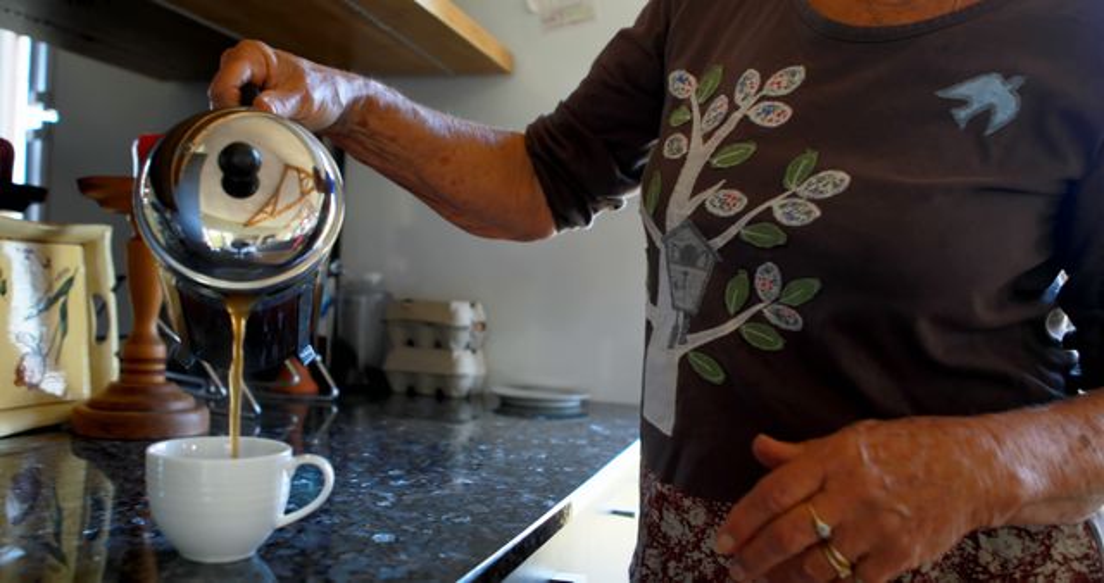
Work out how far the egg carton located at [435, 371] is from the camera's viewpoint. About 1731 mm.
Compute the depth of the white ceramic cup in camera coordinates. About 891 mm.
Identify whichever of the spot at pixel [47, 2] and the spot at pixel [782, 2] lies farther from the camera. The spot at pixel [47, 2].
is the spot at pixel [564, 275] behind the spot at pixel [834, 57] depth-wise Yes.
For this image, determine the depth of the stainless steel coffee pot. About 892 mm.
how far between the white ceramic cup located at [225, 494] and the spot at pixel [834, 57] About 496 mm.
